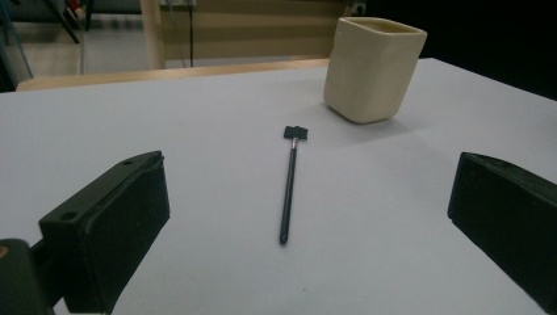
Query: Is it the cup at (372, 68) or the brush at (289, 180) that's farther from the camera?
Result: The cup.
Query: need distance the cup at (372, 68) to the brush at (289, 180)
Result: 15.8 cm.
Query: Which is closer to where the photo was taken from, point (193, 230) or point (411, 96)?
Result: Point (193, 230).
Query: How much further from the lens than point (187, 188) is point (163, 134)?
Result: 5.9 cm.
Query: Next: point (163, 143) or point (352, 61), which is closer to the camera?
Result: Point (163, 143).
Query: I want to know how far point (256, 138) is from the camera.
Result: 30.1 cm.
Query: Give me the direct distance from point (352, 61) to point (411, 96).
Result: 18.8 cm.
